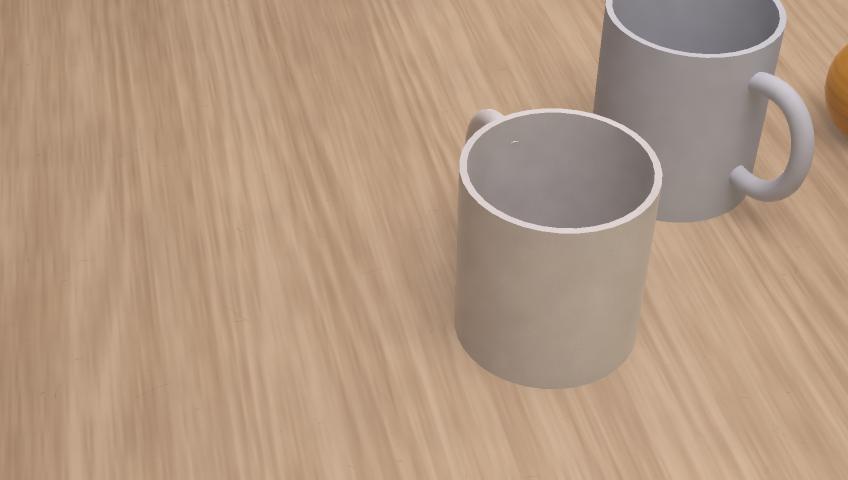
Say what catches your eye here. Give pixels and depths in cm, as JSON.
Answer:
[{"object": "mug", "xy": [551, 276], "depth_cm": 49.9}]

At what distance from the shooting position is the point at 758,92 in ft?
1.886

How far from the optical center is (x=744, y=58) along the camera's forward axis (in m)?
0.565

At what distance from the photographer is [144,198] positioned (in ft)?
2.078

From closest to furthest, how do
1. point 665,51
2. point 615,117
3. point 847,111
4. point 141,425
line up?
point 141,425 < point 665,51 < point 615,117 < point 847,111

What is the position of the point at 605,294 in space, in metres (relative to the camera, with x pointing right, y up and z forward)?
(0.072, -0.022, 0.511)

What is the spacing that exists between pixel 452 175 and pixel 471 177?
11.4 centimetres

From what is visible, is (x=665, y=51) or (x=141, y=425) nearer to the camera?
(x=141, y=425)

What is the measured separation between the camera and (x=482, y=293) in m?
0.524

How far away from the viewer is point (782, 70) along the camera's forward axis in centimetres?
72.2

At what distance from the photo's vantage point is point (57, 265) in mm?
596

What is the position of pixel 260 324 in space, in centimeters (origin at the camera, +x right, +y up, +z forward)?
(-7.2, -3.7, 56.8)

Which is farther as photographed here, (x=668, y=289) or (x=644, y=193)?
(x=668, y=289)

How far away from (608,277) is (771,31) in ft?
0.569

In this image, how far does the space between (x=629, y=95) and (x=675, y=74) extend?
0.091 ft

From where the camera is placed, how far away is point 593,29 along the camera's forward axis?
2.471ft

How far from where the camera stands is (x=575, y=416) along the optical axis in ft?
1.738

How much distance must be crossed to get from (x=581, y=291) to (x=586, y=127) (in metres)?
0.078
